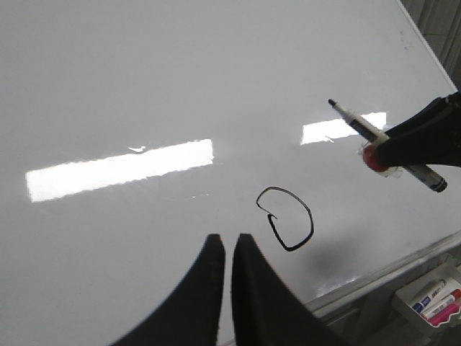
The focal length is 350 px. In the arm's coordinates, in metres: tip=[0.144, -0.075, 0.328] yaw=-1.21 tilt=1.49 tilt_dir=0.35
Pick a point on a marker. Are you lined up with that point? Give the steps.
Marker: pixel (421, 172)
Going straight down, the gripper lands at: (229, 259)
Gap right in the picture ≈ 0.192 m
Gap up in the picture ≈ 0.209 m
Picture right, in the arm's axes = (cos(yaw), sin(yaw)) = (cos(-1.21), sin(-1.21)) = (0.353, -0.936)
Picture up, in the arm's axes = (-sin(yaw), cos(yaw)) = (0.936, 0.353)
Move = gap right × picture right + gap up × picture up = 0.192 × (0.353, -0.936) + 0.209 × (0.936, 0.353) = (0.263, -0.106) m
New position = tip + move = (0.144, -0.075) + (0.263, -0.106) = (0.407, -0.181) m
Length of the move = √(0.263² + (-0.106)²) = 0.284 m
Lined up (within 0.02 m)? 0.284 ≥ 0.02, so no
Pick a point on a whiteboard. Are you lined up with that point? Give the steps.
Whiteboard: pixel (212, 84)
Going straight down, the gripper lands at: (229, 259)
Gap right in the picture ≈ -0.016 m
Gap up in the picture ≈ 0.385 m
Picture right, in the arm's axes = (cos(yaw), sin(yaw)) = (cos(-1.21), sin(-1.21)) = (0.353, -0.936)
Picture up, in the arm's axes = (-sin(yaw), cos(yaw)) = (0.936, 0.353)
Move = gap right × picture right + gap up × picture up = -0.016 × (0.353, -0.936) + 0.385 × (0.936, 0.353) = (0.355, 0.151) m
New position = tip + move = (0.144, -0.075) + (0.355, 0.151) = (0.499, 0.076) m
Length of the move = √(0.355² + 0.151²) = 0.386 m
Lined up (within 0.02 m)? 0.386 ≥ 0.02, so no
